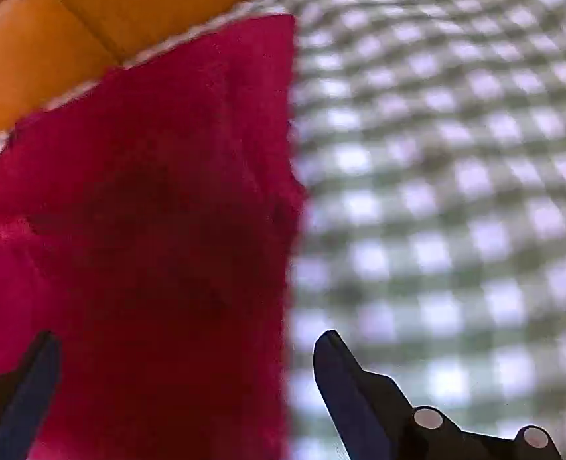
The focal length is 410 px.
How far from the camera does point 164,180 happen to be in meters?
0.231

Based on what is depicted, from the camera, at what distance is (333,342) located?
0.357 ft

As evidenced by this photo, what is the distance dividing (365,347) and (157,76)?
22.5 cm

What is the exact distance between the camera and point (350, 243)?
20.0 centimetres

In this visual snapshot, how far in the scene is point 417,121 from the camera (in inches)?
8.27

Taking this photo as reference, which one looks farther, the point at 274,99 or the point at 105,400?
the point at 274,99

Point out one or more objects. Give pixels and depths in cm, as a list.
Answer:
- sheet [487,221]: 17.2 cm

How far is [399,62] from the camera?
233mm

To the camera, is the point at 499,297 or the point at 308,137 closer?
the point at 499,297

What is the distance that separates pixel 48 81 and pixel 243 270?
1.399 feet

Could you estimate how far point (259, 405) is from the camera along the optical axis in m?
0.169

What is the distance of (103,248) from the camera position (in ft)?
0.751

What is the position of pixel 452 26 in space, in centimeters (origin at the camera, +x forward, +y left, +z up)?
(22.8, -11.9, 13.0)

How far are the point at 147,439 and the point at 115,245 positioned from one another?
0.115 metres

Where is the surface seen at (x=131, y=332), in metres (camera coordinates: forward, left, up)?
(0.203, 0.080, -0.056)

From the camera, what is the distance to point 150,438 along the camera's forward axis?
17.4 cm

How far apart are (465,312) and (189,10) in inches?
15.87

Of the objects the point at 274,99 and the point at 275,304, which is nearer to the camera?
the point at 275,304
